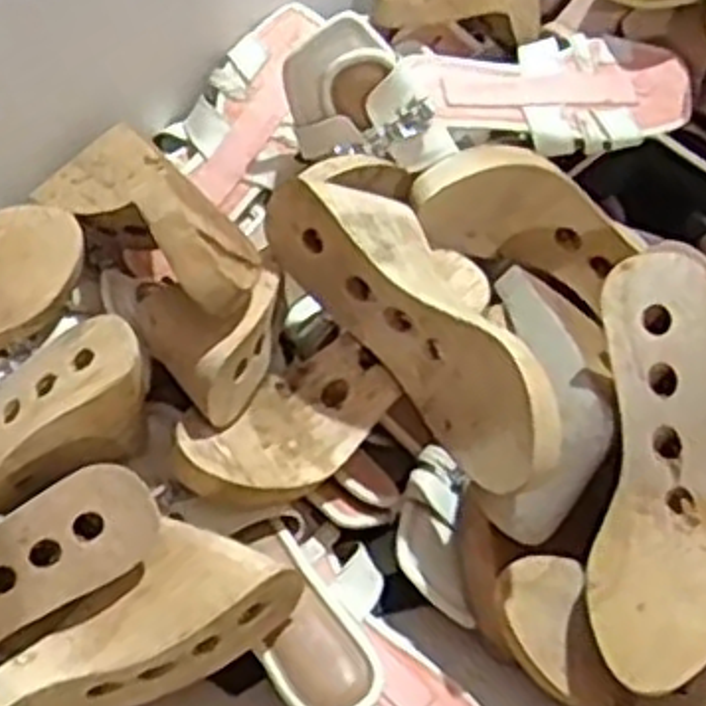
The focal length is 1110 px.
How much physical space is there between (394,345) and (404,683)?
19.4cm

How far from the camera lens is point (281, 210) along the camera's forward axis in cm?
66.8

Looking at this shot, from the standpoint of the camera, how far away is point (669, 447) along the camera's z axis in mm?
625

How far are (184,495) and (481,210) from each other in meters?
0.281

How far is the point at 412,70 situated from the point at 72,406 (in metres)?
0.337

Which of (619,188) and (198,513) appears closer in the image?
(198,513)

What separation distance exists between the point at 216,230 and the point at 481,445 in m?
0.194

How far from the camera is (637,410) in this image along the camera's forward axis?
24.65 inches

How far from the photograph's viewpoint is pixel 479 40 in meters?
0.879

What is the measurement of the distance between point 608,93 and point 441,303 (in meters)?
0.263

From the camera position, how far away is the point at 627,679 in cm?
59.3

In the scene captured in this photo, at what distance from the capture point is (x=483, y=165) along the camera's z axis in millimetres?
723

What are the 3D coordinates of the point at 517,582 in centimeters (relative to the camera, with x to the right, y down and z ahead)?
(9.1, 12.8, 63.9)

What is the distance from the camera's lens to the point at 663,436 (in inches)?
24.58

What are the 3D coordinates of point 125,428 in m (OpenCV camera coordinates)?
(-0.133, 0.044, 0.644)

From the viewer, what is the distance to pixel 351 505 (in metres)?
0.692

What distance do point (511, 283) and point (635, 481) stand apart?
0.574 feet

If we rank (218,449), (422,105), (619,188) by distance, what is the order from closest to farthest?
(218,449)
(422,105)
(619,188)

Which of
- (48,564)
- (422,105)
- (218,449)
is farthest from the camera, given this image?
(422,105)

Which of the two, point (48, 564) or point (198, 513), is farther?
point (198, 513)

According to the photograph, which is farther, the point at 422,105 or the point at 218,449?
the point at 422,105

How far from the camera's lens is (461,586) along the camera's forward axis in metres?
0.678

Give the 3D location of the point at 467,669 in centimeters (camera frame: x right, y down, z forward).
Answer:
(6.7, 18.8, 67.8)
